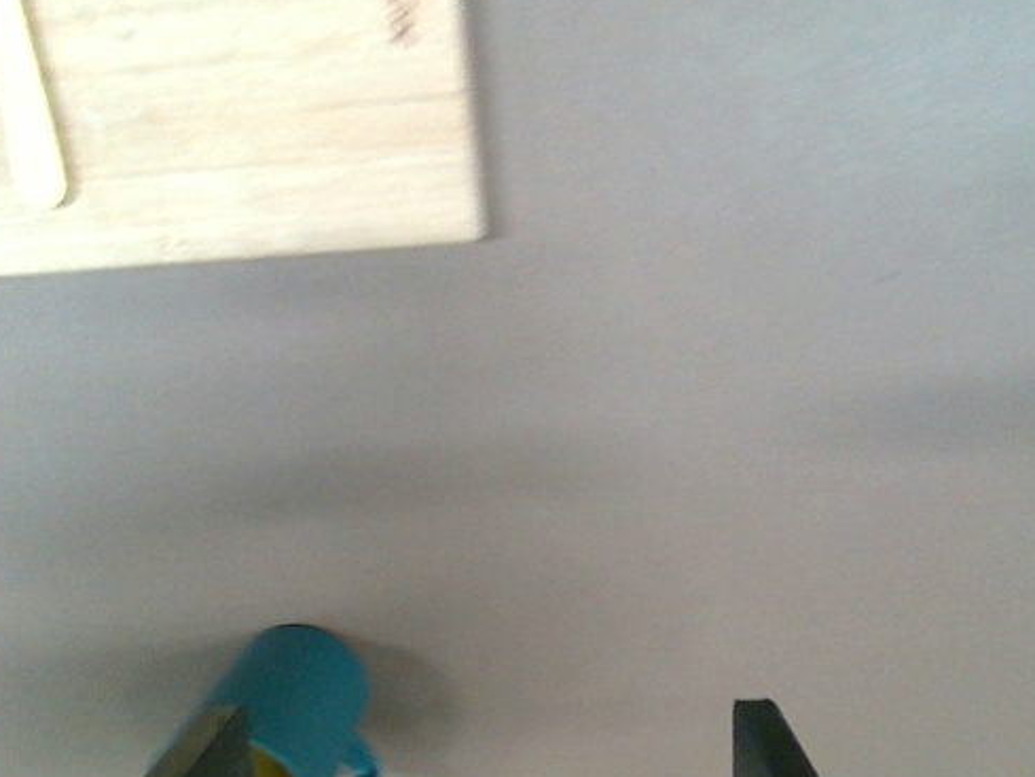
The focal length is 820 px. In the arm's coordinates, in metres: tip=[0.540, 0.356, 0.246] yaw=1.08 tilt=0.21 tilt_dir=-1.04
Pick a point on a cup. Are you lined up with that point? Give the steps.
Cup: at (299, 684)
Going straight down, the gripper lands at: (579, 388)
Offset right in the picture ≈ -0.135 m
Offset up in the picture ≈ -0.138 m
Picture right, in the arm's axes = (cos(yaw), sin(yaw)) = (cos(1.08), sin(1.08)) = (0.471, 0.882)
Picture up, in the arm's axes = (-sin(yaw), cos(yaw)) = (-0.882, 0.471)
Move = offset right × picture right + offset up × picture up = -0.135 × (0.471, 0.882) + (-0.138) × (-0.882, 0.471) = (0.058, -0.184) m
Goal = tip + move = (0.540, 0.356) + (0.058, -0.184) = (0.598, 0.172) m
Distance to move = √(0.058² + (-0.184)²) = 0.193 m
Lined up (within 0.02 m)? 0.193 ≥ 0.02, so no
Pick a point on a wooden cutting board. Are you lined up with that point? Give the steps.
Wooden cutting board: at (252, 60)
Going straight down, the gripper lands at: (579, 388)
Offset right in the picture ≈ -0.136 m
Offset up in the picture ≈ 0.150 m
Picture right, in the arm's axes = (cos(yaw), sin(yaw)) = (cos(1.08), sin(1.08)) = (0.471, 0.882)
Picture up, in the arm's axes = (-sin(yaw), cos(yaw)) = (-0.882, 0.471)
Move = offset right × picture right + offset up × picture up = -0.136 × (0.471, 0.882) + 0.150 × (-0.882, 0.471) = (-0.196, -0.049) m
Goal = tip + move = (0.540, 0.356) + (-0.196, -0.049) = (0.344, 0.307) m
Distance to move = √((-0.196)² + (-0.049)²) = 0.202 m
Lined up (within 0.02 m)? 0.202 ≥ 0.02, so no
